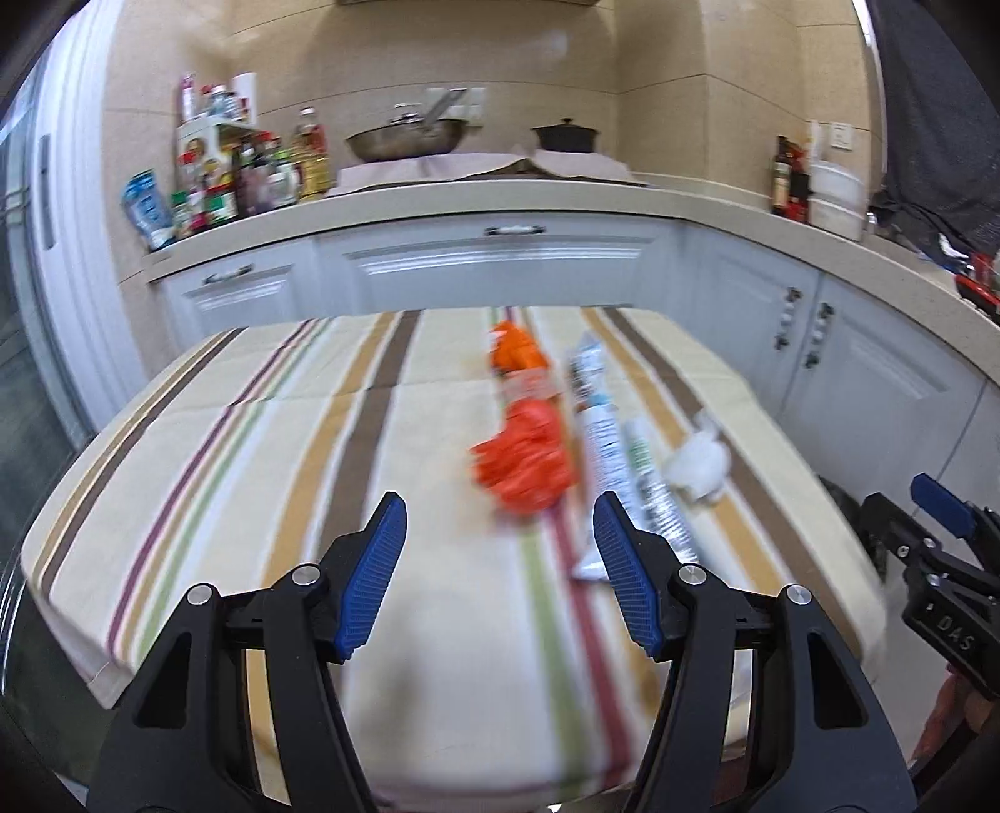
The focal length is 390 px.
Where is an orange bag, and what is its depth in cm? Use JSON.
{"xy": [525, 467], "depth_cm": 20.7}
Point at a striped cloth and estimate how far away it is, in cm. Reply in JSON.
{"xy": [498, 687], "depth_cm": 14.3}
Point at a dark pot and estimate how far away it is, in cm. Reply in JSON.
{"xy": [567, 136], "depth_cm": 83.6}
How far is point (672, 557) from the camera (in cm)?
8.3
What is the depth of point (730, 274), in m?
0.667
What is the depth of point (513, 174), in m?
0.696
